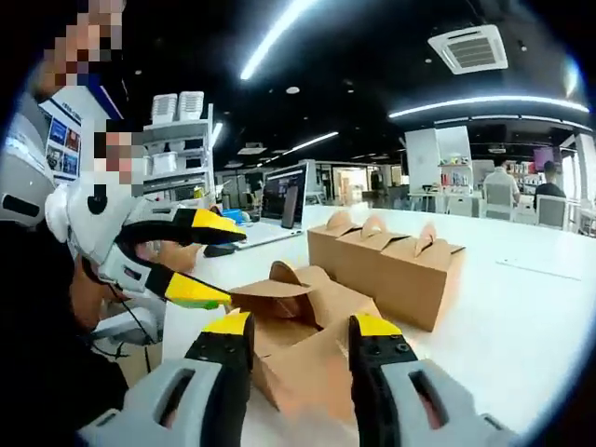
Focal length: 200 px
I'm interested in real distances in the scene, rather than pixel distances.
[request] Can you measure point x=255, y=173 to point x=220, y=122? Round it. Tell me briefly.
[reply] Roughly 2.2 m.
[request] Checking: how far is point x=371, y=104 from my camera right now? Round it. Tell me briefly.
[reply] It's roughly 3.2 m from the lens.
[request] Straight-line distance, point x=426, y=128 to point x=343, y=133? Round it. Tell me briefly.
[reply] Looks like 2.3 m.
